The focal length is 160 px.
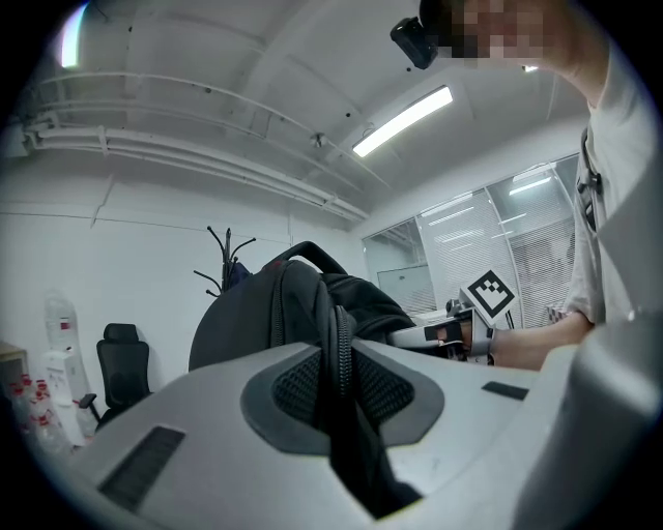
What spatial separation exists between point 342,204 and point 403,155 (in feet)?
4.841

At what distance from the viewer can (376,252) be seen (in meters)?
2.810

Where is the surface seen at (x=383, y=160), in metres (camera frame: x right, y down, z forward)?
(0.887, -1.824, 2.405)

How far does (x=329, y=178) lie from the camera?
2.629m

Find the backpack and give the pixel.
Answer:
(280,311)

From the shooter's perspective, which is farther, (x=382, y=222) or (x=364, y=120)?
(x=382, y=222)

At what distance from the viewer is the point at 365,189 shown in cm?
289.2

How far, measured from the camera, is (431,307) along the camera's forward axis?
2089mm

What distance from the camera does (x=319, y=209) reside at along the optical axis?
2.725 meters

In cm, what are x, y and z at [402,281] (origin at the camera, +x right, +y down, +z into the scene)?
(115.8, 29.0, 249.7)

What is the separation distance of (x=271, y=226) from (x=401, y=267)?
2117 millimetres

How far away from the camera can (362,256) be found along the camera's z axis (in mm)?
2877

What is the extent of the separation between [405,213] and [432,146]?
1.265 meters

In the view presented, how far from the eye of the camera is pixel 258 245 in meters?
1.831

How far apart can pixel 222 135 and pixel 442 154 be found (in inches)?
129.91

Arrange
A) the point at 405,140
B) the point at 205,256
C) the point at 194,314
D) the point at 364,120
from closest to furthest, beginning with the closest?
the point at 194,314 < the point at 205,256 < the point at 364,120 < the point at 405,140

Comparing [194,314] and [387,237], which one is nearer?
[194,314]

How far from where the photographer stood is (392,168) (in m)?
2.468
